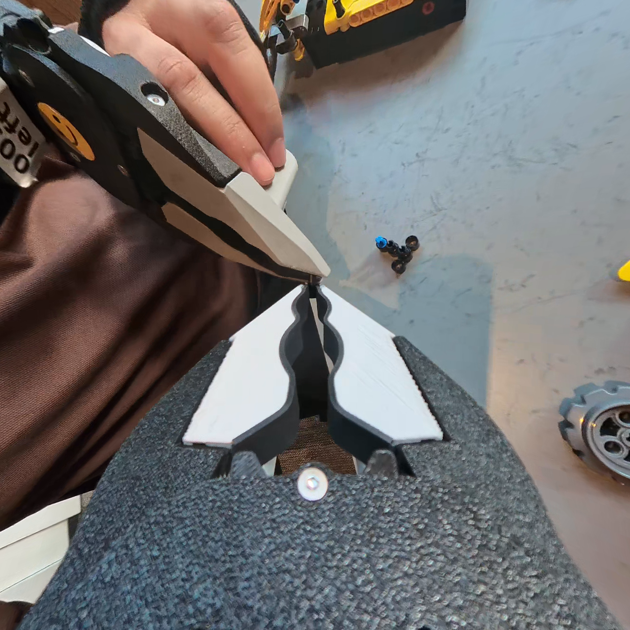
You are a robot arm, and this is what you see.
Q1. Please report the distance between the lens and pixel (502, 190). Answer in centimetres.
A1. 14.5

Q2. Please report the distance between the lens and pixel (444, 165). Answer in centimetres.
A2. 16.1

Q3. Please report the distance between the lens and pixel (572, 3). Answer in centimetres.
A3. 13.7

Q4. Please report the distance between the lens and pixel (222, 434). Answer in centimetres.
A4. 6.4

